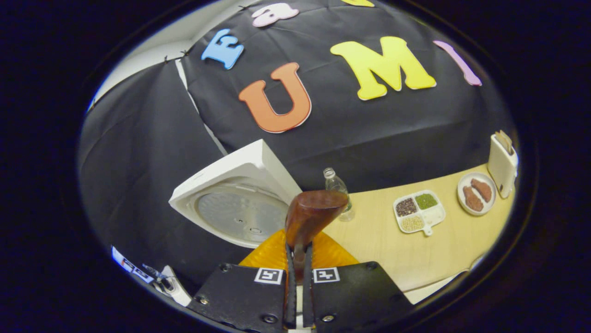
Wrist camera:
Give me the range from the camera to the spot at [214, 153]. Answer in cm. roughly 68.3 centimetres
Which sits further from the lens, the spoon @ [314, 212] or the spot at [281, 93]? the spot at [281, 93]
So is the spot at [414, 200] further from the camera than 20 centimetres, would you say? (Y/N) Y
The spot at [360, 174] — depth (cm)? roughly 61.2 centimetres
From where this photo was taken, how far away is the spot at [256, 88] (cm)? roughly 54.2 centimetres
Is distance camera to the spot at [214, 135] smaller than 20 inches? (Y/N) N
